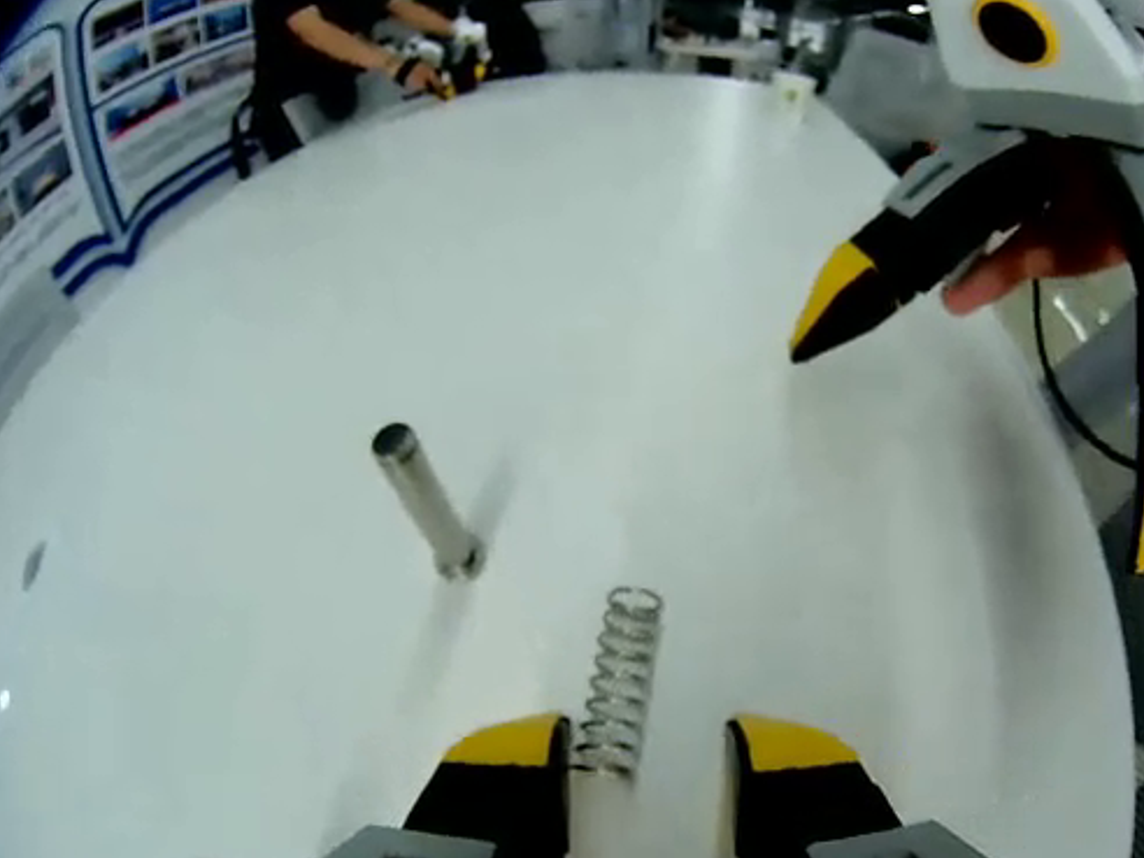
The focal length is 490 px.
Can you confirm whether the spring is wider than 4 centimeters? (Y/N)
Answer:
N
The location of the pin at (426, 503): how do I move the spring at (621, 682) there, using the camera's left/right, up/down and forward/back? Give it in cm.
Answer:
5 centimeters to the left; 5 centimeters up; 1 centimeter back
